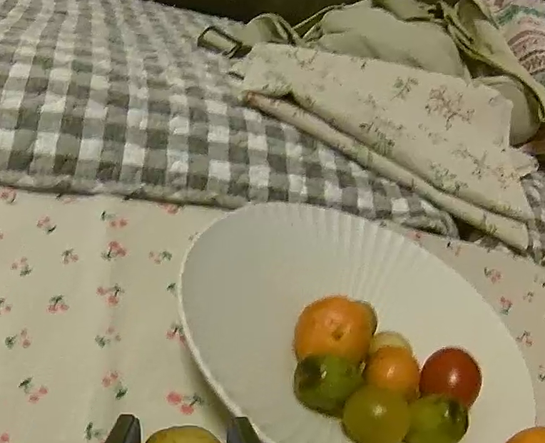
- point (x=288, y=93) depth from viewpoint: 17.4 inches
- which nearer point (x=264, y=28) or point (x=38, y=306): point (x=38, y=306)
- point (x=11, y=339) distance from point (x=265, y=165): 9.1 inches
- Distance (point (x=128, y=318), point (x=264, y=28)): 21.4 inches
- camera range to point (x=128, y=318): 10.8 inches
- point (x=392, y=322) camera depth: 13.0 inches
